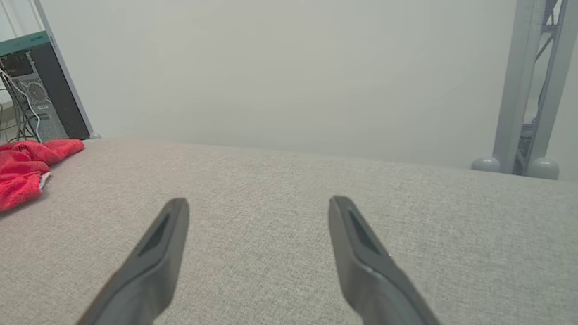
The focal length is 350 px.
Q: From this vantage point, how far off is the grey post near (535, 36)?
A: about 463 millimetres
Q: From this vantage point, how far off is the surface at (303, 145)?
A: about 666 millimetres
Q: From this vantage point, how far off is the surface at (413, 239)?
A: about 224 millimetres
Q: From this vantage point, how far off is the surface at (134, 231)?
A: about 259 millimetres
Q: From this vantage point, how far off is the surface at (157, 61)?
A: about 701 millimetres
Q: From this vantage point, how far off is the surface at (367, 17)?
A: about 517 millimetres
